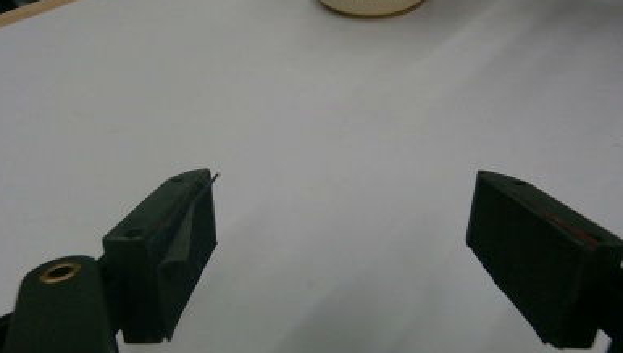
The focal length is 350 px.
the point at [407, 163]/the point at [110, 15] closer to camera - The point at [407, 163]
the point at [50, 284] distance to camera - 0.060 m
the point at [299, 76] z distance from camera - 0.233 m
the point at [178, 208] camera distance - 0.077 m
the point at [362, 337]/the point at [551, 57] farther from lens - The point at [551, 57]
